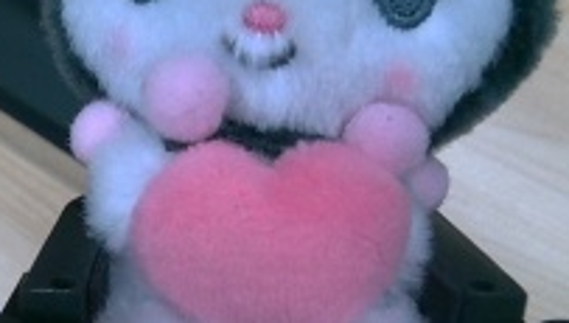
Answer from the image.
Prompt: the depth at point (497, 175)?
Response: It's 30.8 centimetres away.

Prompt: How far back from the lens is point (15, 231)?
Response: I'd say 28.5 centimetres.

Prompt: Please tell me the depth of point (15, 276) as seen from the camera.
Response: 28.1 centimetres or so.

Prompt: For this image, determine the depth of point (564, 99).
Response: 31.9 centimetres or so.

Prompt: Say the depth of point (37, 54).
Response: That's 30.2 centimetres.

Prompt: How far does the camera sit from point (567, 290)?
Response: It's about 30.0 centimetres away.

